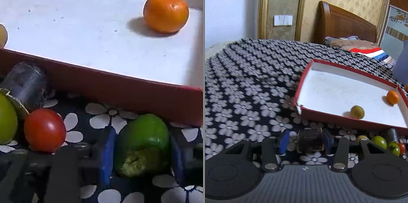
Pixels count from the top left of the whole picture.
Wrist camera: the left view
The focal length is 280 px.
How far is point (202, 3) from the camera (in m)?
0.32
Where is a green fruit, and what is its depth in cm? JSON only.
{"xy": [143, 146], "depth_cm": 12.5}
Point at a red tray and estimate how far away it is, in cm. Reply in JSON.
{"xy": [113, 86], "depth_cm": 17.9}
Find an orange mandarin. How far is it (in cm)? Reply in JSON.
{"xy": [166, 13], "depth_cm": 26.1}
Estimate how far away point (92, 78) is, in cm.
17.9
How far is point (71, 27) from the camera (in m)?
0.28
